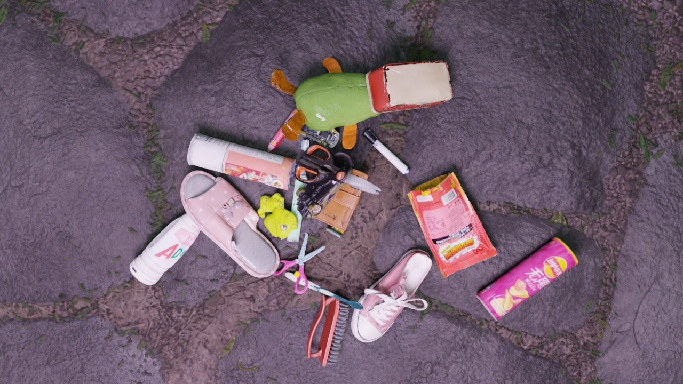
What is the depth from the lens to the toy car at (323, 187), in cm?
100.4
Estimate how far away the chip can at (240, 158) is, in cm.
102.8
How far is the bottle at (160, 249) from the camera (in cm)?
104.4
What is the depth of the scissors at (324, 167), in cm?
95.9
